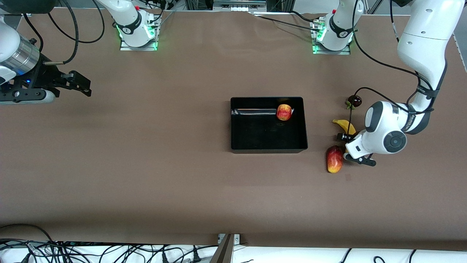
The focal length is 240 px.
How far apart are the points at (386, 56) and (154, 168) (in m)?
1.30
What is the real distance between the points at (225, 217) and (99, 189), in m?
0.56
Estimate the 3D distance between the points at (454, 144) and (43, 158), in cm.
187.3
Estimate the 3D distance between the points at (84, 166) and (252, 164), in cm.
74.6
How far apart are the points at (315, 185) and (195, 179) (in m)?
0.52
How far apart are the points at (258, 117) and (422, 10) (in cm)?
68.1
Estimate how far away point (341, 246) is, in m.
0.96
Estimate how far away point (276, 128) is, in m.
1.11
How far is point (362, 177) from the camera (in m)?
1.04
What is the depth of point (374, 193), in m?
1.02
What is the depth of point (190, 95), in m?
1.18
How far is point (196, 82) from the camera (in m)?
1.20
